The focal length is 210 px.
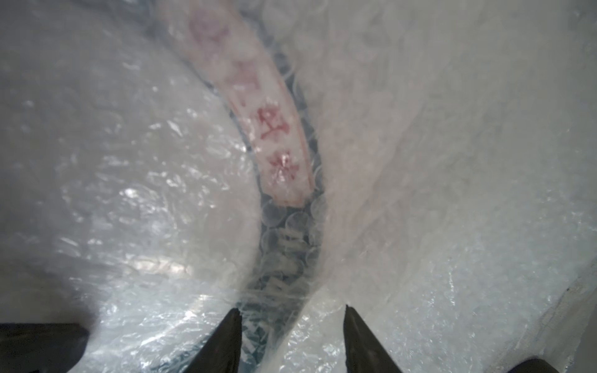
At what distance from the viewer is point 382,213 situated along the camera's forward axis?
130mm

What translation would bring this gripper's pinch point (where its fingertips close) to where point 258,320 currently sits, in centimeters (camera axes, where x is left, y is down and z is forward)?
(2.0, 1.9, 2.5)

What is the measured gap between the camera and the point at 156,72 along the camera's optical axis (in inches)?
3.12

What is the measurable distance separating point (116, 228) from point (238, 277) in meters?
0.06

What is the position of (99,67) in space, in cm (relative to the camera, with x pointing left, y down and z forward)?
(7.0, -4.2, 7.6)

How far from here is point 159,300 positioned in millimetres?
102

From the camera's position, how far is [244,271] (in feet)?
0.37

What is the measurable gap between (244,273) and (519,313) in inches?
10.11

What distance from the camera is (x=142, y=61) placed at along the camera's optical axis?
0.08 m

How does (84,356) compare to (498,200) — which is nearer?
(84,356)

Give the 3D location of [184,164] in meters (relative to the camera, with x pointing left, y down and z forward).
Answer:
(0.045, -0.010, 0.088)

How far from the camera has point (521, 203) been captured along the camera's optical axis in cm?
16.1

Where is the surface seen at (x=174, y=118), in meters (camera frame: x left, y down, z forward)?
(0.047, -0.027, 0.083)

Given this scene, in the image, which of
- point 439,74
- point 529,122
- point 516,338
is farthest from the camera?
point 516,338

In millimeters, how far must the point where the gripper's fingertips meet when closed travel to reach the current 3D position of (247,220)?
45

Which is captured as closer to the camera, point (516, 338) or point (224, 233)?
point (224, 233)

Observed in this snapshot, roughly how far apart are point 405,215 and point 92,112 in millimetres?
164

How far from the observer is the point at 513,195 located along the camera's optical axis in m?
0.16

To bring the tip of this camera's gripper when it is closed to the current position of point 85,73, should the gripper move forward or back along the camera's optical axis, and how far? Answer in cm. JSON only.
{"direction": "back", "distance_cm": 2.0}

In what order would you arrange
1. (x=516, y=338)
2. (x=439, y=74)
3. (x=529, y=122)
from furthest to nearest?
(x=516, y=338), (x=529, y=122), (x=439, y=74)

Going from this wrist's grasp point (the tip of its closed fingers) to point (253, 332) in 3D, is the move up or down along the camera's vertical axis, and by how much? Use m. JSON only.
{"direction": "down", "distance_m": 0.026}

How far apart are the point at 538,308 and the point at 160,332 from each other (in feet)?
1.04

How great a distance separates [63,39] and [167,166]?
0.05m

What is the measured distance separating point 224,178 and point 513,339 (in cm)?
29.6

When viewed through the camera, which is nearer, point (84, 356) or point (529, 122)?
point (84, 356)

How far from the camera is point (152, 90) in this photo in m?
0.08

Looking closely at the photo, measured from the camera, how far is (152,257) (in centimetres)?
9.6
